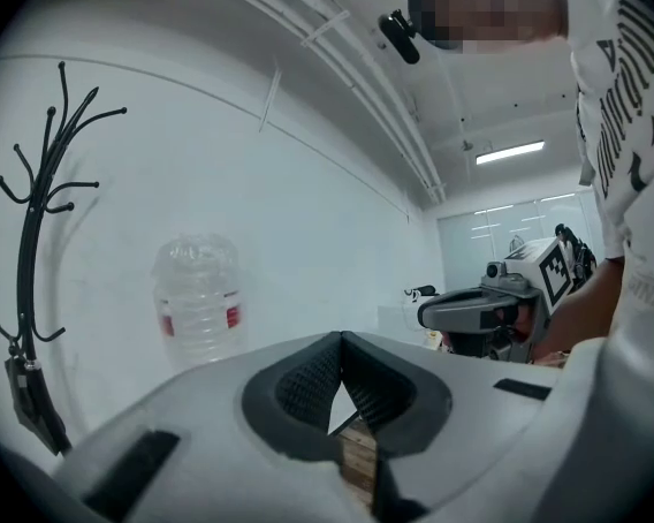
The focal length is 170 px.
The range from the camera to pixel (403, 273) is 2.03 m.
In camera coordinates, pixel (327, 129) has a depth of 1.24 m.
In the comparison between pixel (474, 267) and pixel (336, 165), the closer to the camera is pixel (336, 165).
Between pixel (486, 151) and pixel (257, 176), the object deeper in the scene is pixel (486, 151).
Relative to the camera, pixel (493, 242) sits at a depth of 2.33 m.
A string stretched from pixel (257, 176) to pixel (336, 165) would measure 0.74 m.
